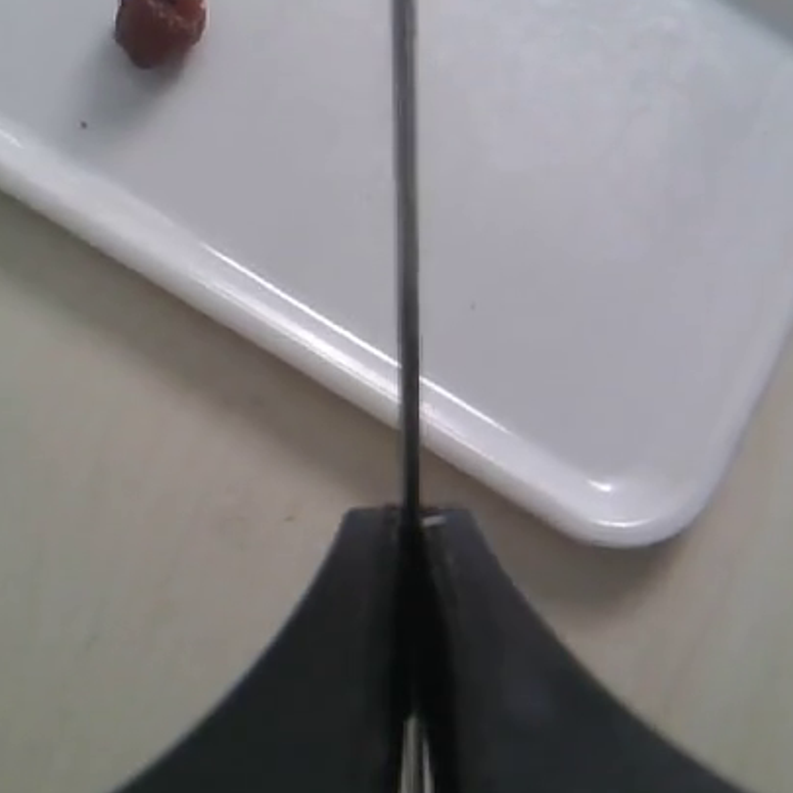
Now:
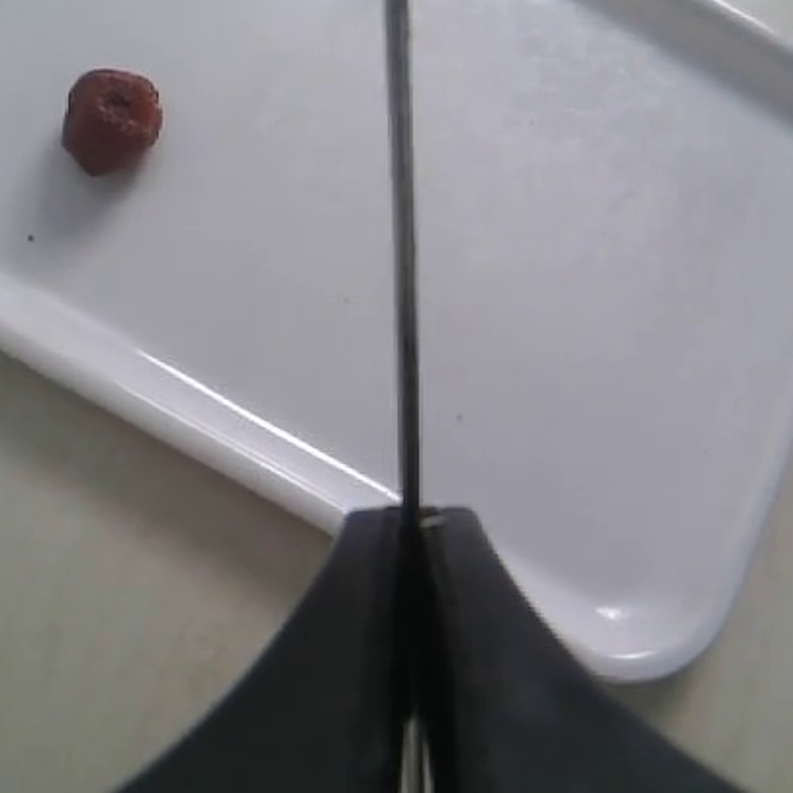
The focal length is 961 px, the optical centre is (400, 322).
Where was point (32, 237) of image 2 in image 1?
[85, 124]
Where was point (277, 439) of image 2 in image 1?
[302, 315]
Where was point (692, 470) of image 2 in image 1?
[685, 364]
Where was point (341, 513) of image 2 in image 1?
[359, 383]
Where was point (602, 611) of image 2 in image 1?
[592, 484]
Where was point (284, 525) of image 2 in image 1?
[307, 393]
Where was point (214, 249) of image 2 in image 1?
[250, 142]
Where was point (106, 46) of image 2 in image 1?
out of view
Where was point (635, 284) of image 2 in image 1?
[642, 192]
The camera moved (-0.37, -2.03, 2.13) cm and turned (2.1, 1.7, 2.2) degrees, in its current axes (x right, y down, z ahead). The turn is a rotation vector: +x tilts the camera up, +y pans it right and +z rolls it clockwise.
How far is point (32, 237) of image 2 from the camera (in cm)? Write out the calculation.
Match in image 1: (85, 124)
Lens distortion: small
With the camera's turn undone = (85, 124) rotated by (-2.1, -1.7, -2.2) degrees = (49, 171)
Shift in y = 171 - 237 = -66 px
Pixels from centre = 171 - 322 = -151 px
Depth = (focal length · move down - pixels from centre · move ahead) / shift = (961 · (-2.03) - (-151) · 2.13) / (-66) = (-1950.83 - (-321.63)) / (-66) = -1629.2 / (-66) = 24.7 cm
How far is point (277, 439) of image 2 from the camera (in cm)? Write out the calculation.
Match in image 1: (302, 315)
Lens distortion: small
With the camera's turn undone = (302, 315) rotated by (-2.1, -1.7, -2.2) degrees = (274, 355)
Shift in y = 355 - 439 = -84 px
Pixels from centre = 355 - 322 = 33 px
Depth = (focal length · move down - pixels from centre · move ahead) / shift = (961 · (-2.03) - 33 · 2.13) / (-84) = (-1950.83 - 70.29) / (-84) = -2021.12 / (-84) = 24.1 cm
